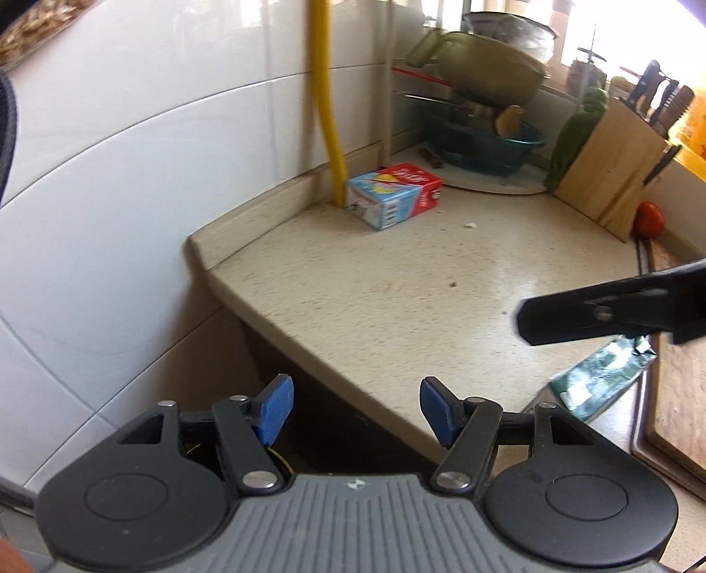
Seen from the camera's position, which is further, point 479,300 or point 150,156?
point 479,300

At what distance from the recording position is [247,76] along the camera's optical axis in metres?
0.25

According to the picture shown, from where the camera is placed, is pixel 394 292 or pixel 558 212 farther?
pixel 558 212

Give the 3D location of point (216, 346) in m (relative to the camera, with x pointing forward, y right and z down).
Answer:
(0.408, -0.183, 0.055)

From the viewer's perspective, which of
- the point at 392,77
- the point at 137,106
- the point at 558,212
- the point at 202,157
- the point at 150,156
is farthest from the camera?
the point at 558,212

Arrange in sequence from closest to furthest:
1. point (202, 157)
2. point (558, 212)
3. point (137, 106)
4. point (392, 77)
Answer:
1. point (137, 106)
2. point (202, 157)
3. point (392, 77)
4. point (558, 212)

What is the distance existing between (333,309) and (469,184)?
0.993 feet

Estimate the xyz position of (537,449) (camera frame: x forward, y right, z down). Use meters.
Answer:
(0.065, 0.044, 0.035)

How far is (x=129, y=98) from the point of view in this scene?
6.89 inches

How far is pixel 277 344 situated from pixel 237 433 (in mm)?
215

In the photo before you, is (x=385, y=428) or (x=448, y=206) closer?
(x=385, y=428)

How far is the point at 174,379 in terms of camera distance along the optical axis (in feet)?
1.21

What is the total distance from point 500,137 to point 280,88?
11.94 inches

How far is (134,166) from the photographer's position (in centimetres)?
21.4

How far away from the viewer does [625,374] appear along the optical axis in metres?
0.18

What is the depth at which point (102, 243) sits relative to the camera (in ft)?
0.73

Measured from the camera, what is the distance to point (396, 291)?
30.7cm

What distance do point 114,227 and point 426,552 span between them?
1.009 feet

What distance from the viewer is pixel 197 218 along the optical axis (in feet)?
0.98

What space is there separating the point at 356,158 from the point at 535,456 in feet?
1.46

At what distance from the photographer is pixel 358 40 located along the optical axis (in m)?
0.32

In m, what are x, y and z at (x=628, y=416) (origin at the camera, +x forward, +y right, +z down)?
(0.210, 0.250, 0.102)

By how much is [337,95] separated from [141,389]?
43.5cm
